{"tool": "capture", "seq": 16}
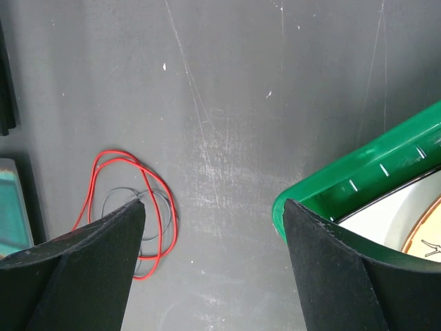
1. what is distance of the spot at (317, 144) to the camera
220 mm
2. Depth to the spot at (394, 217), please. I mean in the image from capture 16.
184 mm
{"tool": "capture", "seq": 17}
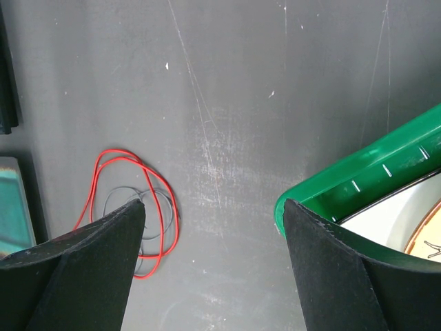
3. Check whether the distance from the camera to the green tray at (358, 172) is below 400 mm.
Yes
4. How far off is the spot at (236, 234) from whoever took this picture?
272 mm
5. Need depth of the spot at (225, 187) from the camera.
267 mm
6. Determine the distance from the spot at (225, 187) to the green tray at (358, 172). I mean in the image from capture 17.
137 mm
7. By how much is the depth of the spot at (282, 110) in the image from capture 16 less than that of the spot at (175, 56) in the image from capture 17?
38 mm
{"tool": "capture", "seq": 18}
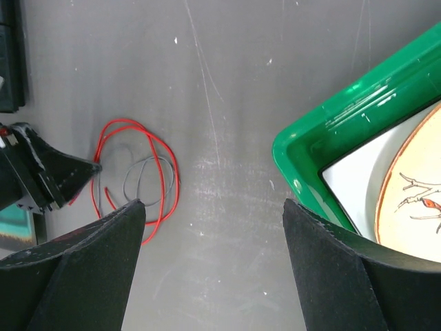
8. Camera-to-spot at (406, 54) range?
165 mm
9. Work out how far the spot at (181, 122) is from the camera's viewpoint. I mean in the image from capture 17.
277 mm
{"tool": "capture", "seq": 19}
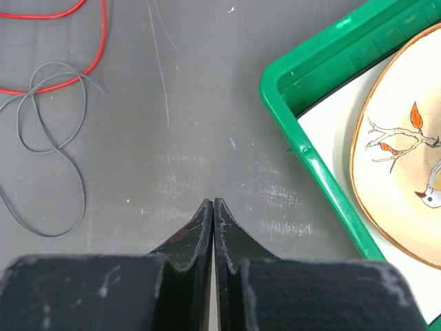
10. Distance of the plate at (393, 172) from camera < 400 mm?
Yes
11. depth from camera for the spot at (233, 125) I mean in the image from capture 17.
251 mm
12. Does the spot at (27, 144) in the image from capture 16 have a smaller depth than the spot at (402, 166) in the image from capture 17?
No
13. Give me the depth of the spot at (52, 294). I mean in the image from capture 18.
64 mm
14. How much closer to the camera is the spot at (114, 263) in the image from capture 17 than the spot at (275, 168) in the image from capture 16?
136 mm
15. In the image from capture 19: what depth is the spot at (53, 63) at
245 mm
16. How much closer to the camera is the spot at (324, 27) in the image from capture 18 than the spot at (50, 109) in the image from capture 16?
131 mm
